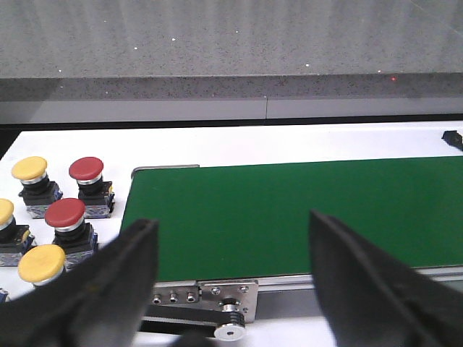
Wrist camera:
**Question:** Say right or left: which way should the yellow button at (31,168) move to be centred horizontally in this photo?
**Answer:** right

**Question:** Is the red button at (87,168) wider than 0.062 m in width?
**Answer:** no

